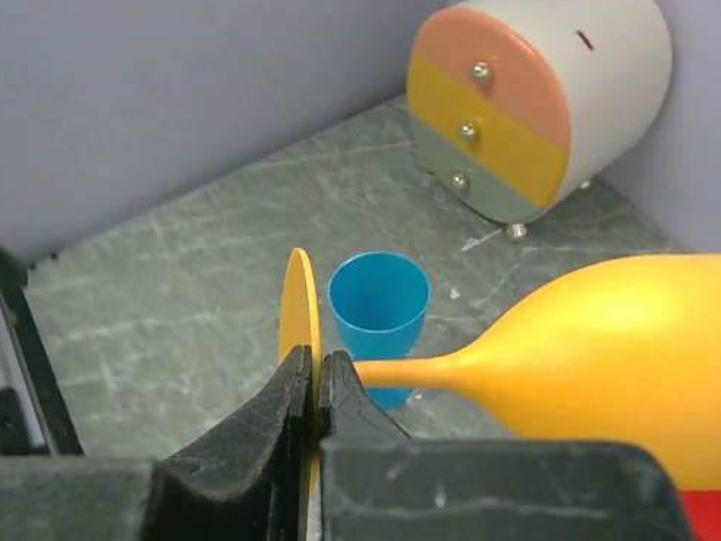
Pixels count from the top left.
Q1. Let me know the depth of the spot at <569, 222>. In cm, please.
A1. About 73.1 centimeters from the camera.

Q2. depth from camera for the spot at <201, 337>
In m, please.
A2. It's roughly 0.647 meters from the lens.

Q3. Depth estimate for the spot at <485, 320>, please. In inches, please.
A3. Depth: 25.7 inches.

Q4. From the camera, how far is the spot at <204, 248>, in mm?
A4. Maybe 721 millimeters.

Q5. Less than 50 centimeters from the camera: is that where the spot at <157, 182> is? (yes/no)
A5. no

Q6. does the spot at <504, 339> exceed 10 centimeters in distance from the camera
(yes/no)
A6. yes

